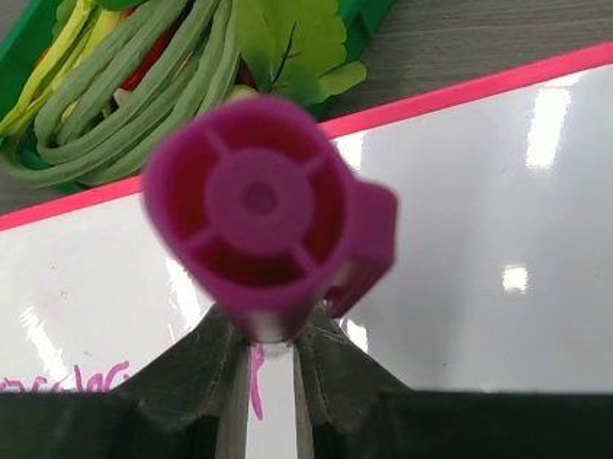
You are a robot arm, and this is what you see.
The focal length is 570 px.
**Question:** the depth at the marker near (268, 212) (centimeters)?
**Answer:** I'd estimate 6.4 centimetres.

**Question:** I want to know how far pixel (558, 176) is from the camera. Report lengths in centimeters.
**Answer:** The depth is 17.1 centimetres.

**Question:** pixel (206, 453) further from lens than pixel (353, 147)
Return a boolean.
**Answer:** false

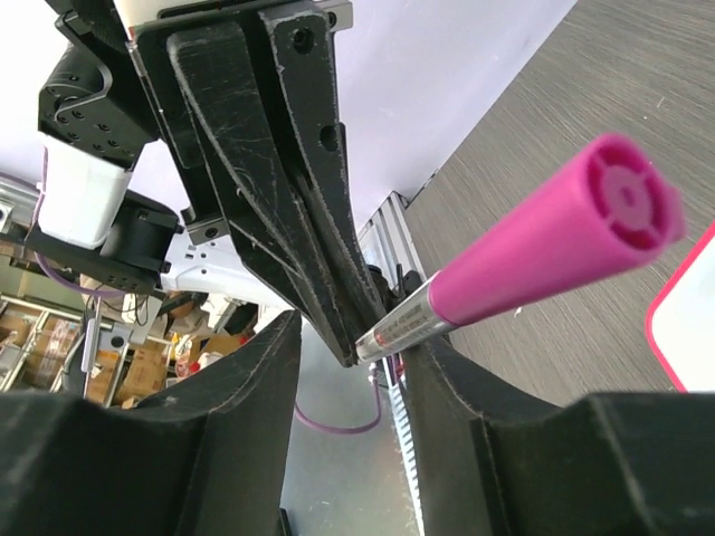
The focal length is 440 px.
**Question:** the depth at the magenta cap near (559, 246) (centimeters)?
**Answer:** I'd estimate 4.6 centimetres.

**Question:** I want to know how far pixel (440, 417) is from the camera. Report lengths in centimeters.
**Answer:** The depth is 7.7 centimetres.

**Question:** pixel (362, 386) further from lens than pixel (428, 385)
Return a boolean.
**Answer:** true

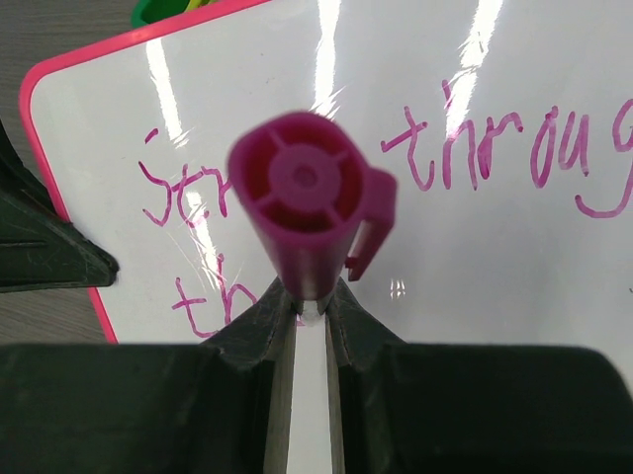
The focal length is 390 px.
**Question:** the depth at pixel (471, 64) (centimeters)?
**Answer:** I'd estimate 14.3 centimetres.

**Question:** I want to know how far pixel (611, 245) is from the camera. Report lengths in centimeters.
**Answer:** The depth is 15.0 centimetres.

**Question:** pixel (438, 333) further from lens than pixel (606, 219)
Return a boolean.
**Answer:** true

